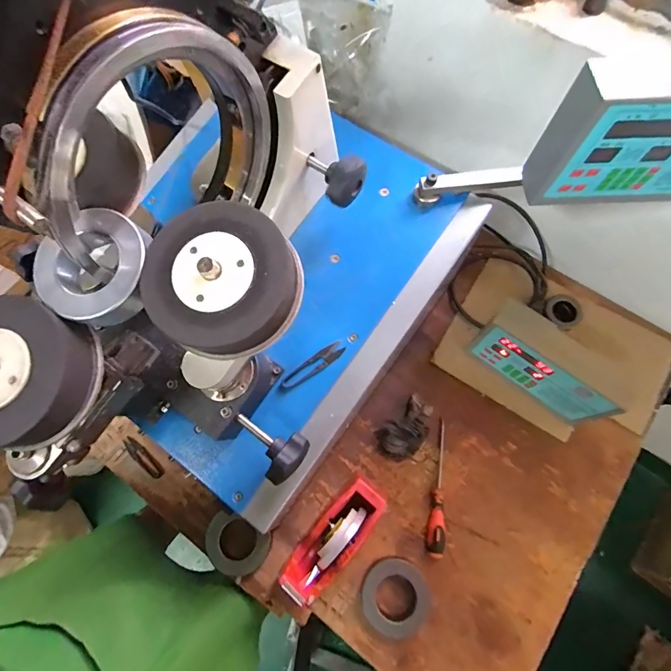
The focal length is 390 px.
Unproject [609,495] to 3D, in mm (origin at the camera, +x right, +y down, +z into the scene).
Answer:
(461, 269, 654)

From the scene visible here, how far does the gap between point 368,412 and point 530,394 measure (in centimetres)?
29.7

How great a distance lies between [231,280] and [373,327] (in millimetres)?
255

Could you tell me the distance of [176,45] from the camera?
0.972 ft

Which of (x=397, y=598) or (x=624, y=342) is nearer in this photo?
(x=397, y=598)

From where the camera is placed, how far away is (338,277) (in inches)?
22.11

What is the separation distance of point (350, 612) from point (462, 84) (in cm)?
87.2

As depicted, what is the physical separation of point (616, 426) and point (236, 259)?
2.384ft

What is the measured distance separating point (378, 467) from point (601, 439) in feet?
1.31

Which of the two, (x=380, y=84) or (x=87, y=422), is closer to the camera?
(x=87, y=422)

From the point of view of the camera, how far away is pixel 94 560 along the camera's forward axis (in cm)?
59.1

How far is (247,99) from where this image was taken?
0.41 meters

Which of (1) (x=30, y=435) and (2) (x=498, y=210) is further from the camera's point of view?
(2) (x=498, y=210)

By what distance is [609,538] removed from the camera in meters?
1.12

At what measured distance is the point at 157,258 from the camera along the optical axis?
0.34 meters

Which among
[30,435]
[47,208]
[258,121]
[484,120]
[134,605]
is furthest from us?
[484,120]

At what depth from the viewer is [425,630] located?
621 mm

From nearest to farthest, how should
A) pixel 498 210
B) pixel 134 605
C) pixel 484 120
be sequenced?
pixel 134 605 → pixel 484 120 → pixel 498 210

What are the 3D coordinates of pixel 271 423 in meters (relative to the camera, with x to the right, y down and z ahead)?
(-0.086, 0.119, 0.526)

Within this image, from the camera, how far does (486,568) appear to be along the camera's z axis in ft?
2.12

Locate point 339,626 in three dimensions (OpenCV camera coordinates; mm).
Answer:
(7, 465, 620)

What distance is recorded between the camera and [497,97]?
24.27 inches

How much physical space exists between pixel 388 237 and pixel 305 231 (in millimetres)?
121
